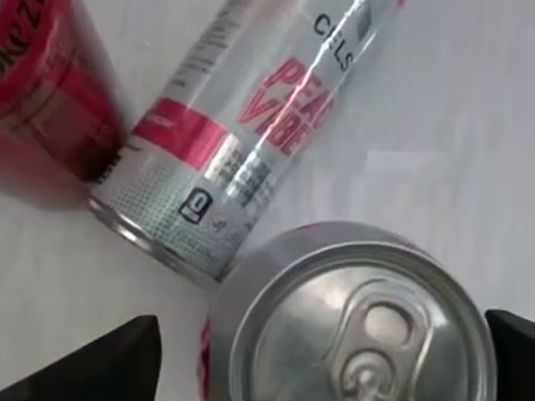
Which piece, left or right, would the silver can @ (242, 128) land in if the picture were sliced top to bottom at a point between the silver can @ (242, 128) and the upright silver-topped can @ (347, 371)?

Left.

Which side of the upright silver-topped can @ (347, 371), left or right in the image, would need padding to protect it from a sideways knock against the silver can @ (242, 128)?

Left.

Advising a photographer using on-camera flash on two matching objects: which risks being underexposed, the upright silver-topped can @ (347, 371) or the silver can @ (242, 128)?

The silver can.

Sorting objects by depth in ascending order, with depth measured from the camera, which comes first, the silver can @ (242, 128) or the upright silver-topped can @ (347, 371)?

The upright silver-topped can.

